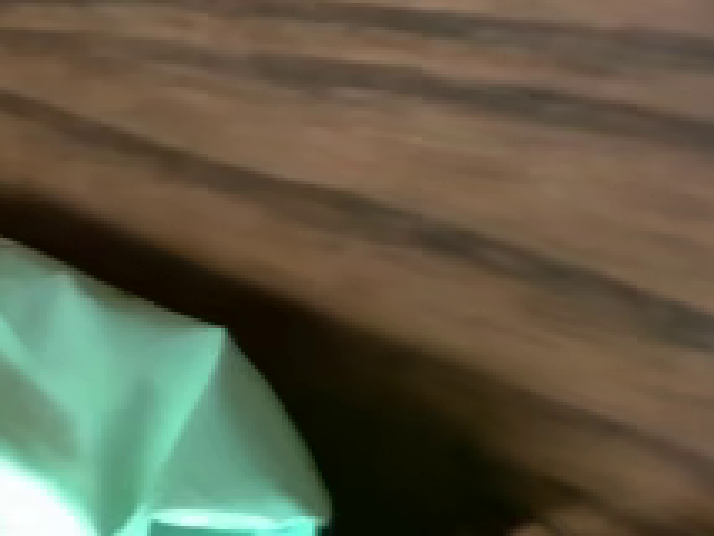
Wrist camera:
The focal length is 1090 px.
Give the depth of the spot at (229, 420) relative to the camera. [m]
0.078 m
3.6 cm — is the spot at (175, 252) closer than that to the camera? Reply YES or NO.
NO
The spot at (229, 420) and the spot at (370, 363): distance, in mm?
11 mm
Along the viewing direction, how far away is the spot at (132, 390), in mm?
81 mm
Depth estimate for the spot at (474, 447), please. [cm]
7.2 cm
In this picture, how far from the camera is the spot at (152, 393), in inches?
3.2 in
